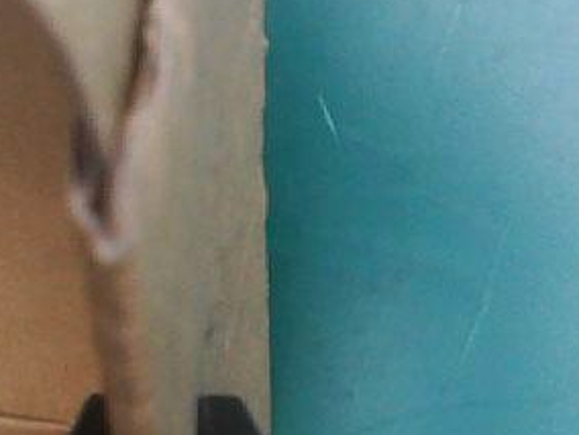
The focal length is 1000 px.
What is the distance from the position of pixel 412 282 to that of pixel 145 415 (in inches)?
5.84

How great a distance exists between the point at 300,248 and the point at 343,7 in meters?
0.055

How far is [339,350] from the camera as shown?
239 mm

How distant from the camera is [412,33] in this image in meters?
0.226

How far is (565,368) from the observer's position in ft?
0.765

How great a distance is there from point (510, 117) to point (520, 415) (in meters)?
0.066

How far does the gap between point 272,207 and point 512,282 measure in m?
0.055

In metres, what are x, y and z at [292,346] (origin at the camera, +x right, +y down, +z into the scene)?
(0.001, 0.030, 0.240)

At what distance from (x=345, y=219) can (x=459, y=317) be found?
0.033m

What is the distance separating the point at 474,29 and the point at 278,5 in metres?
0.043

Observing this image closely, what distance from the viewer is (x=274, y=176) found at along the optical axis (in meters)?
0.235

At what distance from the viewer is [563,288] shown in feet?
0.757

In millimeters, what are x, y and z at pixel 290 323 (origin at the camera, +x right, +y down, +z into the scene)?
(0, 25, 240)

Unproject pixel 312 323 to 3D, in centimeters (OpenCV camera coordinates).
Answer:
(0.5, 2.5, 23.9)

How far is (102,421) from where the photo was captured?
0.350 ft

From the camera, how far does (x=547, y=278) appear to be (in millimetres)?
231

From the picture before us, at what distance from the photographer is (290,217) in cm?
23.6

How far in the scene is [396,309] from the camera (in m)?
0.236
